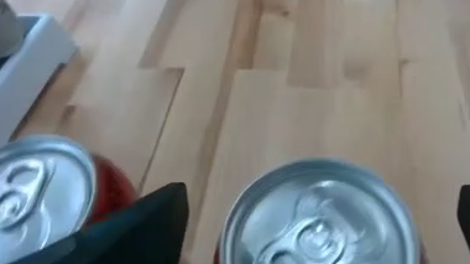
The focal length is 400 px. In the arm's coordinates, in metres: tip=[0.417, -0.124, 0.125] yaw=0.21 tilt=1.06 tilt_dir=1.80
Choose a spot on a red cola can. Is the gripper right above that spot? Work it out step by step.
Red cola can: at (41, 189)
Spot straight below the gripper: (324, 212)
Error right in the image ≈ -0.089 m
Error up in the image ≈ 0.011 m
Image right, in the arm's axes = (cos(yaw), sin(yaw)) = (cos(0.21), sin(0.21)) = (0.978, 0.208)
Image up, in the arm's axes = (-sin(yaw), cos(yaw)) = (-0.208, 0.978)
Move = error right × image right + error up × image up = -0.089 × (0.978, 0.208) + 0.011 × (-0.208, 0.978) = (-0.089, -0.008) m
Goal = tip + move = (0.417, -0.124) + (-0.089, -0.008) = (0.328, -0.132) m
Distance to move = √((-0.089)² + (-0.008)²) = 0.089 m
Lined up (within 0.02 m)? 0.089 ≥ 0.02, so no
